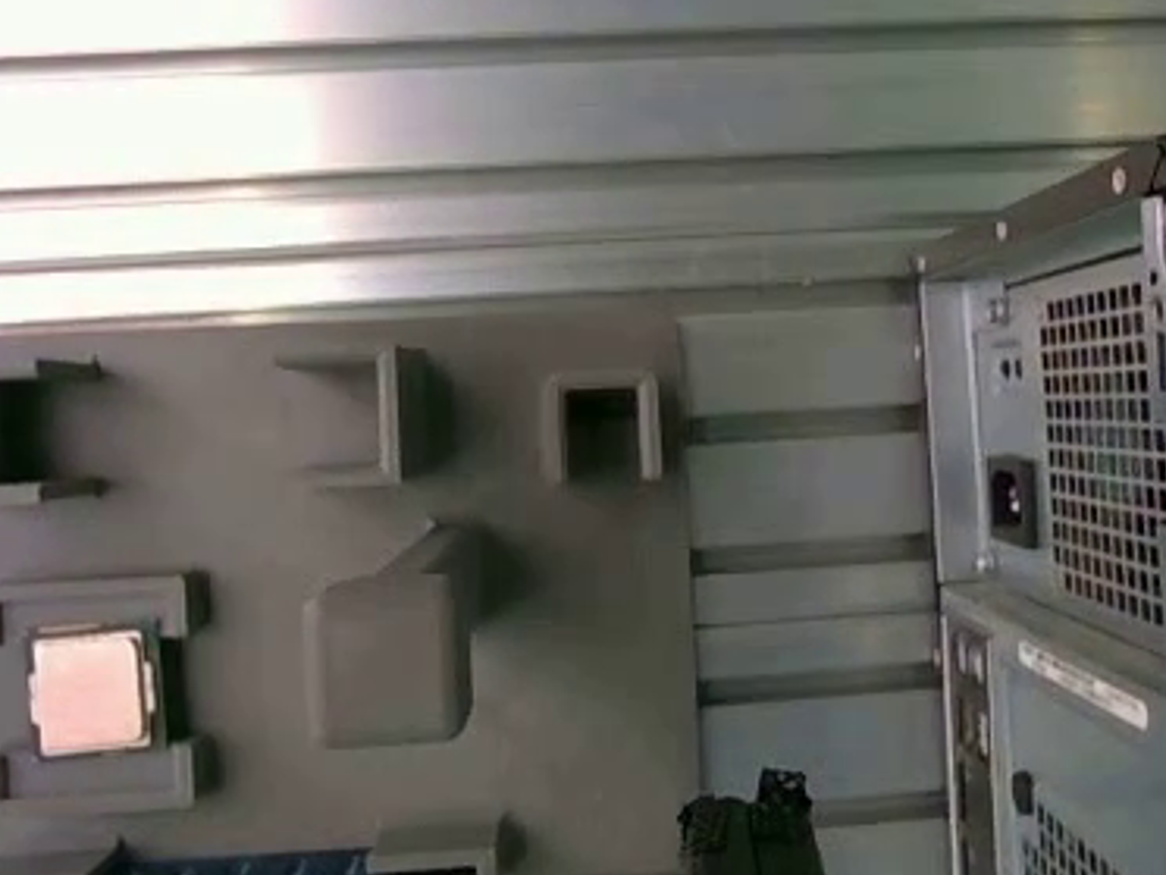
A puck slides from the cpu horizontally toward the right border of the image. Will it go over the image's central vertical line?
Yes
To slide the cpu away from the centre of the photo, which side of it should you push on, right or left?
Right
